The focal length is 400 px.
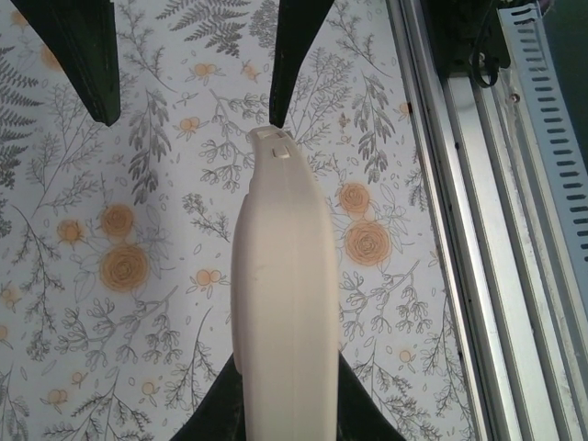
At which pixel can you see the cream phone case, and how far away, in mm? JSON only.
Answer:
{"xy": [283, 266], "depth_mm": 63}

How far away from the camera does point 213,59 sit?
0.37m

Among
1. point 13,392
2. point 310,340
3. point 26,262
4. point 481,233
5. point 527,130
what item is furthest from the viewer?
point 527,130

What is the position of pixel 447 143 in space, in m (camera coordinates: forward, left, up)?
(0.370, -0.141, 0.071)

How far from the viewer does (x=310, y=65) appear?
380 millimetres

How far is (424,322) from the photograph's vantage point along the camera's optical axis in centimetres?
33.2

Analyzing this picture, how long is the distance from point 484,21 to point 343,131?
178 millimetres

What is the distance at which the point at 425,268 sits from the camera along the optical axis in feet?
1.12

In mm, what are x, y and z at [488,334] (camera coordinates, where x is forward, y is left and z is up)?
(331, -159, -94)

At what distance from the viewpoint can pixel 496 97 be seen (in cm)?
38.3

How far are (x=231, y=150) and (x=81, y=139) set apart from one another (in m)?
0.13

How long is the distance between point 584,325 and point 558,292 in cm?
3.3

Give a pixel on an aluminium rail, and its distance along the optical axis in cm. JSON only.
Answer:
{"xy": [476, 230], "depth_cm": 35.6}

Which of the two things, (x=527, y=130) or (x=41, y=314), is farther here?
(x=527, y=130)

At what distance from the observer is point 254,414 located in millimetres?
62

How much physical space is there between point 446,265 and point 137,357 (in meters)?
0.26

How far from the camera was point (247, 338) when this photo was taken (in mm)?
61

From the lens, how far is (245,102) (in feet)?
1.20

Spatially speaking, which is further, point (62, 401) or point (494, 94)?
point (494, 94)
